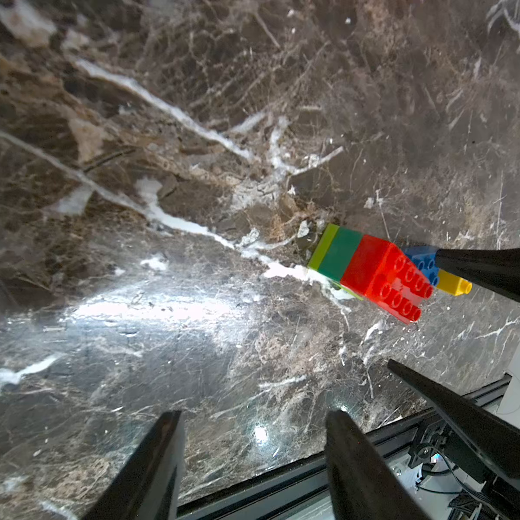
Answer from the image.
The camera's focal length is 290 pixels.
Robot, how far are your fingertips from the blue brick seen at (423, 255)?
20.9 cm
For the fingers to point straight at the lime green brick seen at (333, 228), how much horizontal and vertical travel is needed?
5.3 cm right; 1.9 cm up
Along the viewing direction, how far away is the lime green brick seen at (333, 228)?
19.1 cm
